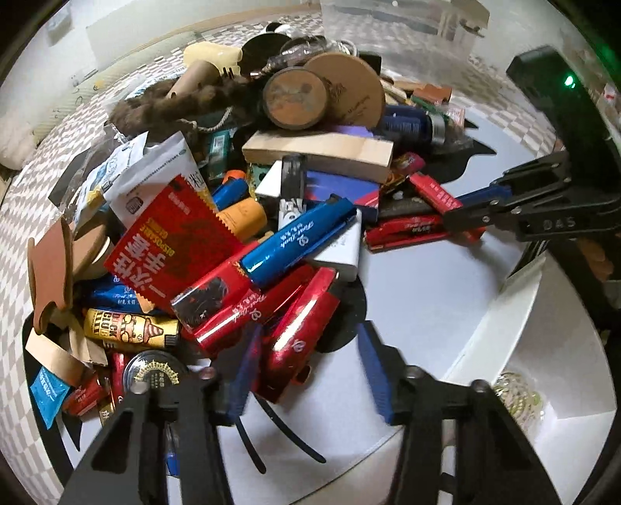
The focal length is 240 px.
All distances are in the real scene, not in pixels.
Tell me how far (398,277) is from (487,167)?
0.22 meters

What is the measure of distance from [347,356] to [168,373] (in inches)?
4.34

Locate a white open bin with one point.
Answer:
[543,350]

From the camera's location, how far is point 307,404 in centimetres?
12.7

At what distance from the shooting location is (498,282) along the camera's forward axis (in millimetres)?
156

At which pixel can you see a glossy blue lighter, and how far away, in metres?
(299, 237), 0.134 metres

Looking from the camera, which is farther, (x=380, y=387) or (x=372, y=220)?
(x=372, y=220)

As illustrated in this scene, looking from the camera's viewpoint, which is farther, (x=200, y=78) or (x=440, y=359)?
(x=200, y=78)

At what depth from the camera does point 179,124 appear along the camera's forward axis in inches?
6.33

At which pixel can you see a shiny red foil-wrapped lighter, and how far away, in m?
[299, 334], 0.117 m

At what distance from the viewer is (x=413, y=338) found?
14.4cm

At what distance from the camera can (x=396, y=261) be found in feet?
0.56

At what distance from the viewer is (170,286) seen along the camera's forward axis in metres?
0.12

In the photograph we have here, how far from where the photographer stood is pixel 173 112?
0.15 m

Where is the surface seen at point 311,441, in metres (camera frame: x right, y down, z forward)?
(0.002, 0.108, 0.116)

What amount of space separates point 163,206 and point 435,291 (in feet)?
0.60

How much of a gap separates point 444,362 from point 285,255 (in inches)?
5.04

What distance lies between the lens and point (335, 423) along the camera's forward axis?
12.1 cm

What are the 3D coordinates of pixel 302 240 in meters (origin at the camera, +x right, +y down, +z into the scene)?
(-0.003, -0.014, 0.134)

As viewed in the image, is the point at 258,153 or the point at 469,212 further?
the point at 258,153
